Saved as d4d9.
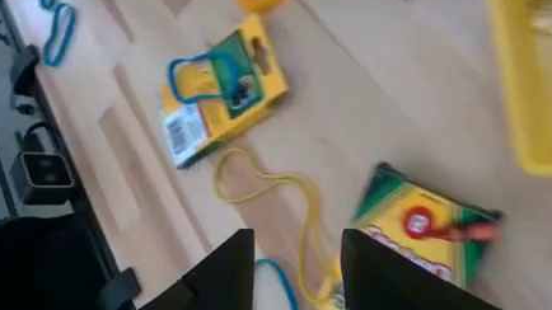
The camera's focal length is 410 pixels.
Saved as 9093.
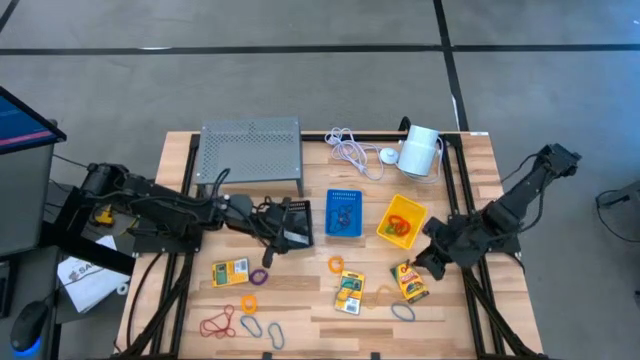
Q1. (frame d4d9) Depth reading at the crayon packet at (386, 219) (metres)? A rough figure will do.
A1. Approximately 0.23 metres.

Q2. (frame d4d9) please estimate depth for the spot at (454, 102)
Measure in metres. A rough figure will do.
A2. Approximately 0.24 metres.

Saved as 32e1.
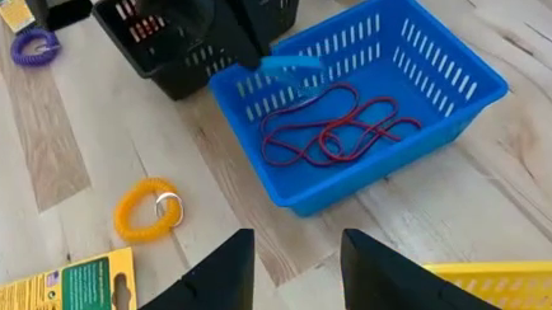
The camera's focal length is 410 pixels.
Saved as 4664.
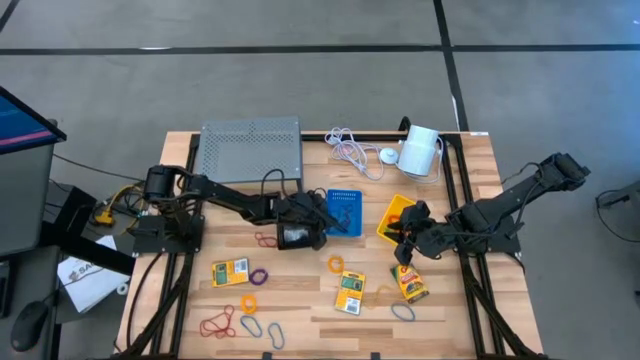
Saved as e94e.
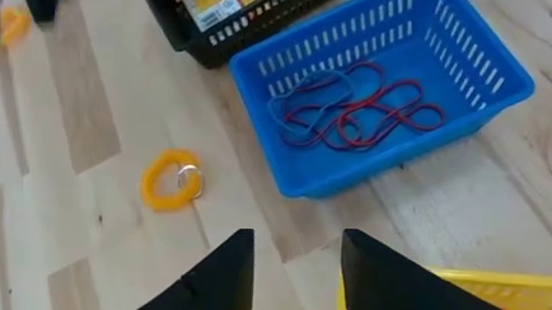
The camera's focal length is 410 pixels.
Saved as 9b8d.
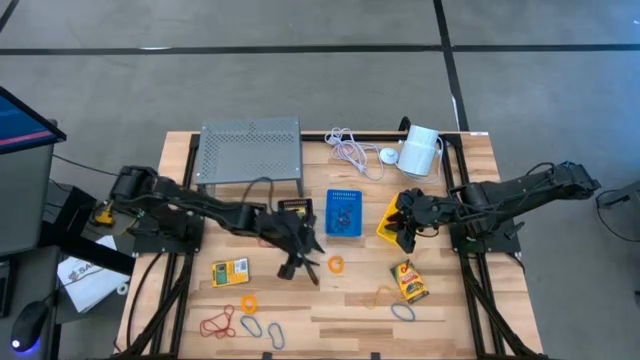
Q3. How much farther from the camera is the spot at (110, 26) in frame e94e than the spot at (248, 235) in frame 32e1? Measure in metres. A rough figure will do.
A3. 0.31 metres.

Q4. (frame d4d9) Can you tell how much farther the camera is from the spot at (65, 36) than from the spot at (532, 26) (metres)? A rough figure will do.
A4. Approximately 0.22 metres.

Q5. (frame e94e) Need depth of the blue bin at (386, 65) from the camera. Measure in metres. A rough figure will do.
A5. Approximately 0.32 metres.

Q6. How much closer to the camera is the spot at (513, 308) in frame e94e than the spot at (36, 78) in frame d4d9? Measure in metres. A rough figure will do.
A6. 0.25 metres.

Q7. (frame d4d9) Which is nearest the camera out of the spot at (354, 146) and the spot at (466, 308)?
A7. The spot at (466, 308).

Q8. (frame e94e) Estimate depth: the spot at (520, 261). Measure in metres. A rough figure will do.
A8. Approximately 0.25 metres.

